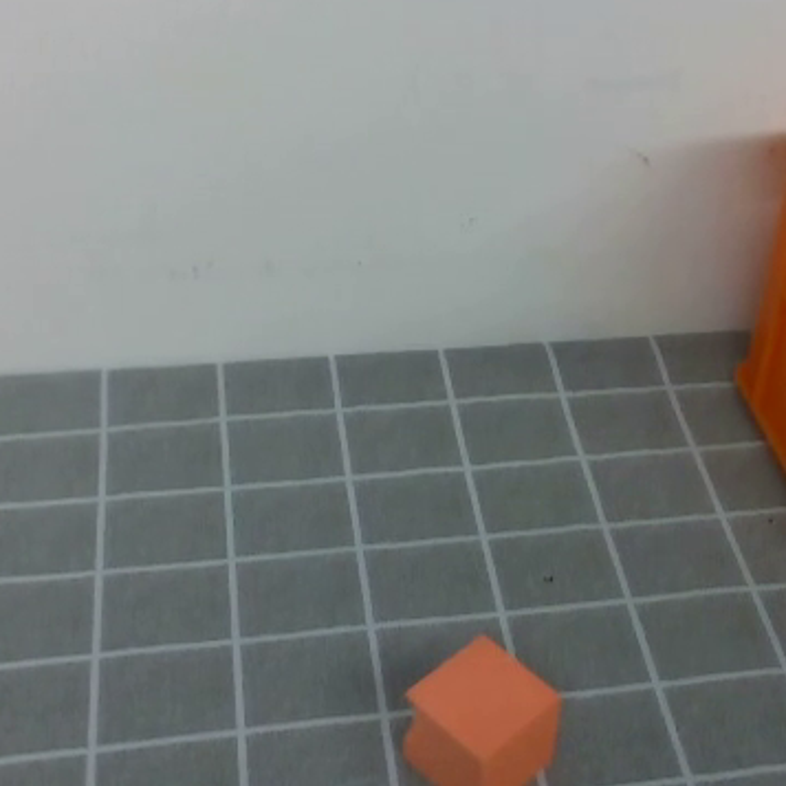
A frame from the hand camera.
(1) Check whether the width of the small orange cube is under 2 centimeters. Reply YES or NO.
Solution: NO
